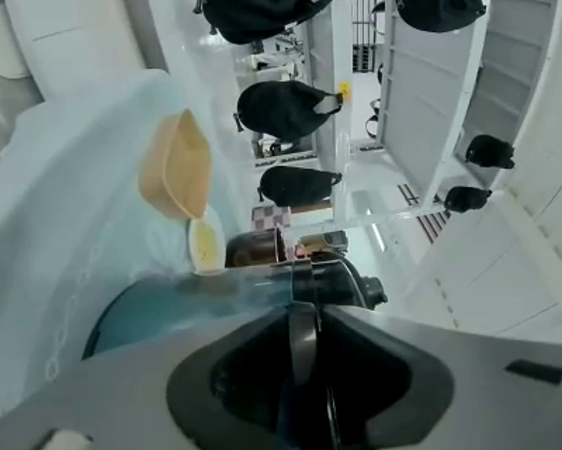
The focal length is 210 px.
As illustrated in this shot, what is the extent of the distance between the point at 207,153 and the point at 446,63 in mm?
805

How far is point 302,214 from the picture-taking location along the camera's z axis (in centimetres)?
475.4

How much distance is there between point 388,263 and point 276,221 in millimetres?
3837

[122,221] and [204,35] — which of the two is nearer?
[122,221]

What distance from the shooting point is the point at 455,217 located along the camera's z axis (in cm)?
206.8

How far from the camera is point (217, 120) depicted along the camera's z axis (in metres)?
0.606

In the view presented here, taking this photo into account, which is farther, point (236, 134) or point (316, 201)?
point (236, 134)

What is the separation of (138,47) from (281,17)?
336mm

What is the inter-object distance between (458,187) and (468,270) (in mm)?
2317

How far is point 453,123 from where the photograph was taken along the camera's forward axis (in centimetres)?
52.9

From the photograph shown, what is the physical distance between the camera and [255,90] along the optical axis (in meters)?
0.461

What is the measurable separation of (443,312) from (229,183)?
3737 millimetres

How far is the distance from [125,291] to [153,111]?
251mm

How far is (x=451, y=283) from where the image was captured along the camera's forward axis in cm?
261.1

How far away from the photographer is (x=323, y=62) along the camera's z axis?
492mm

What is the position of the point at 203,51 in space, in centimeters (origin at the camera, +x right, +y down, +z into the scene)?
(-24.1, -49.4, 48.5)

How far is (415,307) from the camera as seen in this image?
11.649 feet

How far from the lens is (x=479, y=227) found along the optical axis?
1933mm

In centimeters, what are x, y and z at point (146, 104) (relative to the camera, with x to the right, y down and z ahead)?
(-20.0, -16.8, 25.6)

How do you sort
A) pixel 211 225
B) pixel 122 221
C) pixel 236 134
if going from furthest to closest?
pixel 236 134 > pixel 211 225 > pixel 122 221

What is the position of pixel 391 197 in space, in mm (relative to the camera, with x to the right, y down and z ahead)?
(2443, -575, 4303)

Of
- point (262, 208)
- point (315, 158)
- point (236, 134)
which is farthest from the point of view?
point (262, 208)
